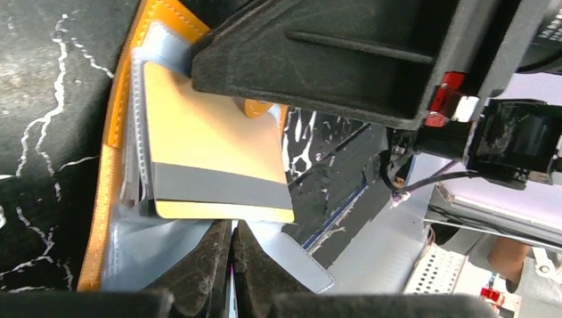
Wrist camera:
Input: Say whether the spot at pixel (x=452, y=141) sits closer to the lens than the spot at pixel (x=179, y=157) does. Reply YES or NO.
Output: NO
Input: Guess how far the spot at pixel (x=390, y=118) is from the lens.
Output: 138 mm
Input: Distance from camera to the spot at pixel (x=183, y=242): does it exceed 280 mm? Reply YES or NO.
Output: NO
